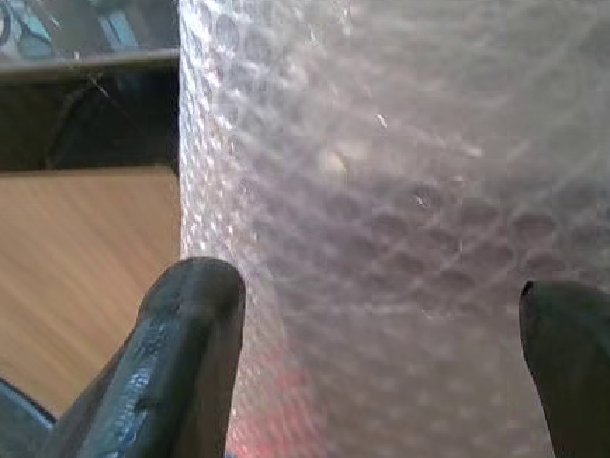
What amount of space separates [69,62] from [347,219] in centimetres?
29.6

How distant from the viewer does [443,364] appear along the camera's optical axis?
13.6 centimetres

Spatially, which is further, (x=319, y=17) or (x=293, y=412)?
(x=293, y=412)

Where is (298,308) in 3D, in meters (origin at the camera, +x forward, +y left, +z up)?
(0.148, 0.001, -0.020)

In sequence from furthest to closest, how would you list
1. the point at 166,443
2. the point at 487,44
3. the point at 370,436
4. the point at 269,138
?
the point at 370,436
the point at 269,138
the point at 487,44
the point at 166,443

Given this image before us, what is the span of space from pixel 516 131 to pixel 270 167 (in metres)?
0.054

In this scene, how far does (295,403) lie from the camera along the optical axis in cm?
17.3

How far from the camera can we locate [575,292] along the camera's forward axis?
3.40 inches

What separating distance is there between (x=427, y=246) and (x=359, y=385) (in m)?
0.054

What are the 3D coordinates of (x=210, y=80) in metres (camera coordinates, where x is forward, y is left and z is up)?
(0.129, 0.021, 0.034)

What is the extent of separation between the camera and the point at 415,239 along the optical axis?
0.117 meters

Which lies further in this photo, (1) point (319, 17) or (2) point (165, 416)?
(1) point (319, 17)

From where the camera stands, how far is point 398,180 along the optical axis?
0.110m

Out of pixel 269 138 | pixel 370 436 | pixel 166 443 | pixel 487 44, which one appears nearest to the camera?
pixel 166 443

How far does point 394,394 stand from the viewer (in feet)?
0.488

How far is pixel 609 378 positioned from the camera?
70 millimetres

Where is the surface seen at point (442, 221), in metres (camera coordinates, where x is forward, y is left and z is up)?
(0.111, -0.027, 0.002)

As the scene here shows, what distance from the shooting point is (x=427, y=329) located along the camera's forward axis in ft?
0.430

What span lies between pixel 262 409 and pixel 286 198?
0.089 meters

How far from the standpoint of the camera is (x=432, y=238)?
114mm

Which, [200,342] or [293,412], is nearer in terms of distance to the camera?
[200,342]

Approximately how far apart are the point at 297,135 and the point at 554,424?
0.230 feet
